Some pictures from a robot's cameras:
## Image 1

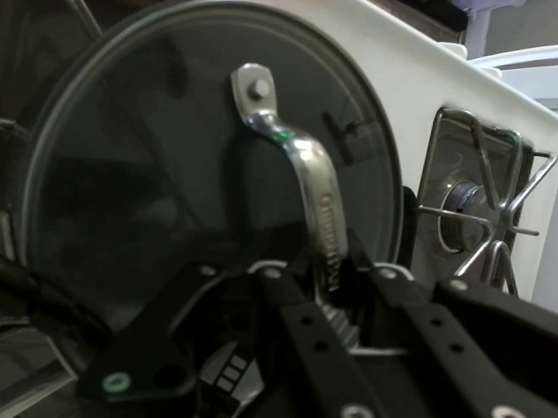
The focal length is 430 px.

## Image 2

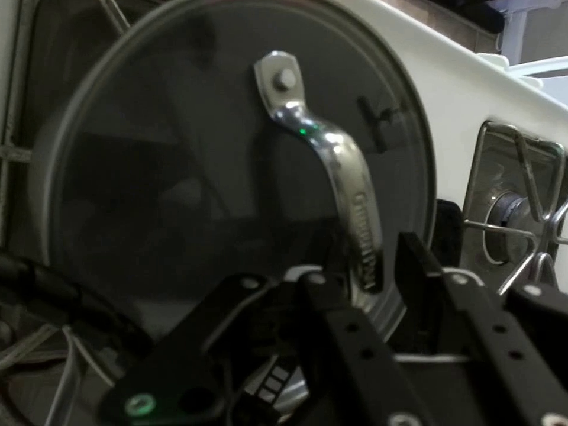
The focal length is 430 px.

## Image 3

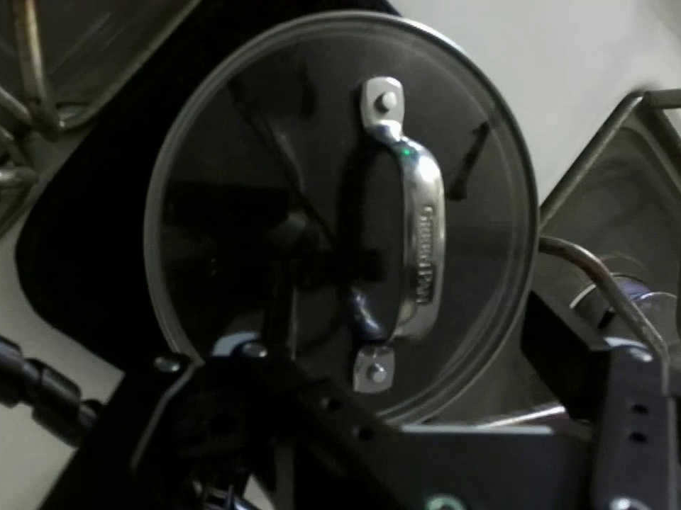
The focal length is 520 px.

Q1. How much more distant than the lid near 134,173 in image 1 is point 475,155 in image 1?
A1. About 13.9 inches further away.

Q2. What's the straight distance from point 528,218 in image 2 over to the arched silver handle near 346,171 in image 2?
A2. I get 15.6 inches.

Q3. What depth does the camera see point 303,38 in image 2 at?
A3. Its depth is about 6.9 inches.

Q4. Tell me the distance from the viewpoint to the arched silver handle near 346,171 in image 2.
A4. It's about 6.0 inches away.

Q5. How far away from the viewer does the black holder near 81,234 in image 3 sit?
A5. 6.8 inches.

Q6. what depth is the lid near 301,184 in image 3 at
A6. 7.1 inches, roughly.

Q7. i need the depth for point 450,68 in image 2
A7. About 15.3 inches.

